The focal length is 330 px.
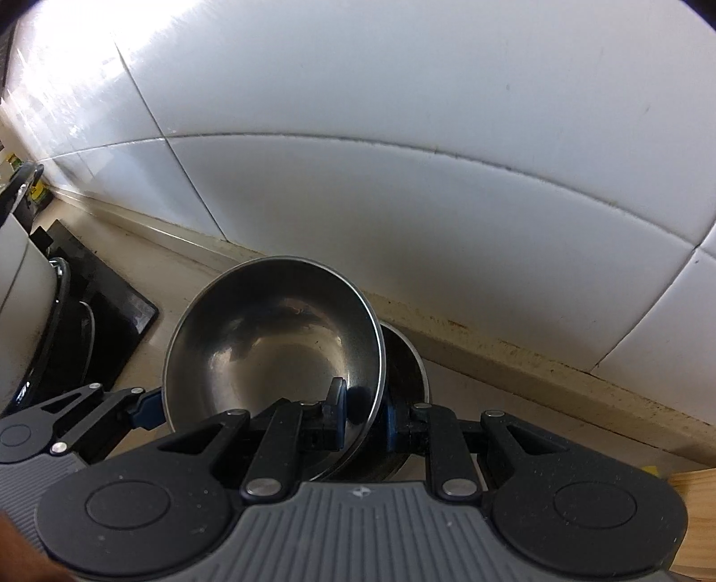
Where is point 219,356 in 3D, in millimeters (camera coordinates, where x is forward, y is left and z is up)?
(167, 76, -25)

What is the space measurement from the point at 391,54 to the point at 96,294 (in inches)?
18.75

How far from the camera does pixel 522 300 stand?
0.161 metres

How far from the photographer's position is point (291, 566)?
37mm

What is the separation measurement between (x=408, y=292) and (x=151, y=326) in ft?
0.923

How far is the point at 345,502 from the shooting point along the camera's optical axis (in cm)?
5.2

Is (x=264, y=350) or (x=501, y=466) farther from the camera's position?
(x=264, y=350)

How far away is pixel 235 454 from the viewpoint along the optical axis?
7.3 cm

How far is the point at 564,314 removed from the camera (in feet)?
0.494

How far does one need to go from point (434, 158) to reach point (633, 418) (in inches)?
8.39

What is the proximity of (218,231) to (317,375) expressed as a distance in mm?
197

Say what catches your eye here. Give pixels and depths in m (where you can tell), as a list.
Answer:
- black stove (90,323): 0.324 m
- steel pot (14,278)

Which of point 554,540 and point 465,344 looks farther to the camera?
point 465,344

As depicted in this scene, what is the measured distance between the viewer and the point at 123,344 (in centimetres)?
30.1

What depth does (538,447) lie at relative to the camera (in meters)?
0.071

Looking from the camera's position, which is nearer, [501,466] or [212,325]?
[501,466]

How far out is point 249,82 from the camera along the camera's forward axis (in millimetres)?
123

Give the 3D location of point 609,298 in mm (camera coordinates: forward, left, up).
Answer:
(123, -117, 5)
